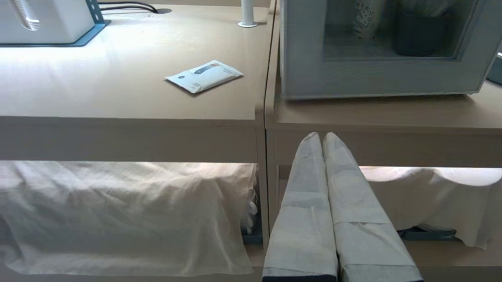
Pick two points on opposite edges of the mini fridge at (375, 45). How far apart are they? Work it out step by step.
Physical size ≈ 37.4 cm
Edge pixels: (281, 45), (498, 45)
Size in pixels = 498 - 281 = 217 px
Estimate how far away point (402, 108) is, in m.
0.556
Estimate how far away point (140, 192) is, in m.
0.800
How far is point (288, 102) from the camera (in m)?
0.560
